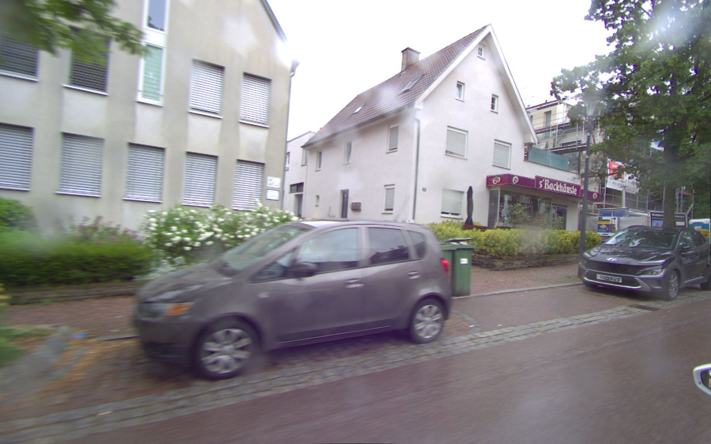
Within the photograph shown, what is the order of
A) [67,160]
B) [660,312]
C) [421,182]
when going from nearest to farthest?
[660,312] → [67,160] → [421,182]

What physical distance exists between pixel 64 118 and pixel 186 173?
3.20 metres

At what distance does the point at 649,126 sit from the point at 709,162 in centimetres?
222

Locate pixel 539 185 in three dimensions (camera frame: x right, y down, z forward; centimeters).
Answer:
(894, -185, 1796)

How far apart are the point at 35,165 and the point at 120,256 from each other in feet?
16.7

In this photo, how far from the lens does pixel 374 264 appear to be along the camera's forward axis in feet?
14.2

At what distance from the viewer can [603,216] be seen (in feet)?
65.4

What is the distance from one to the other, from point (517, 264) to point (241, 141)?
993 cm

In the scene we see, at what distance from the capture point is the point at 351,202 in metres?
18.9

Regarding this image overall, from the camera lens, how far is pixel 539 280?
9462 mm

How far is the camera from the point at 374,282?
4242mm

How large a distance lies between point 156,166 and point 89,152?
165cm

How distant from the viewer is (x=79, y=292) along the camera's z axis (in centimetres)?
631

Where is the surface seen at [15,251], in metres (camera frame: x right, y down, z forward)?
(-5.77, 0.43, 6.14)

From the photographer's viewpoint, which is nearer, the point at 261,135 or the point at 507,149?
the point at 261,135

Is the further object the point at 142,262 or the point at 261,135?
the point at 261,135

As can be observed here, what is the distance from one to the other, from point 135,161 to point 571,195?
67.2ft

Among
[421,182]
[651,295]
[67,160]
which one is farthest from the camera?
[421,182]

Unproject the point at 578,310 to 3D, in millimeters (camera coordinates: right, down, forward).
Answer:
(5128, 1912, 8486)

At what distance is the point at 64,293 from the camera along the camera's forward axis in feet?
20.4

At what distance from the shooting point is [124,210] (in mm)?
10410

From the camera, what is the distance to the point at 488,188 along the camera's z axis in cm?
1784

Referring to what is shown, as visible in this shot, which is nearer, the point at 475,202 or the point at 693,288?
the point at 693,288
